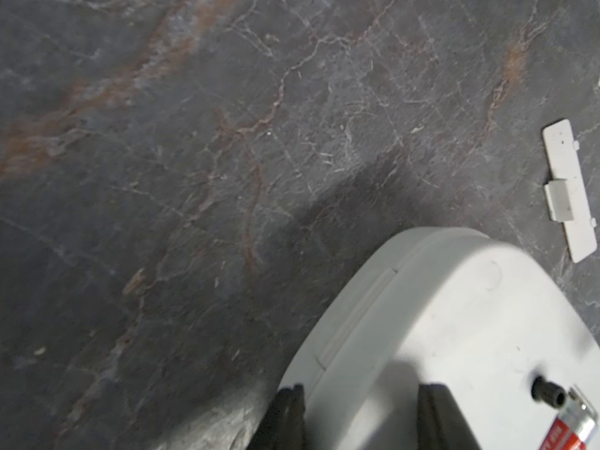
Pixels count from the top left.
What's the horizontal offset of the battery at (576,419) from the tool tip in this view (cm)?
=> Right: 6.8 cm.
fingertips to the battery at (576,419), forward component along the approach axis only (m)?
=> 0.018 m.
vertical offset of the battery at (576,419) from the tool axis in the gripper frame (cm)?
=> Down: 2.9 cm.
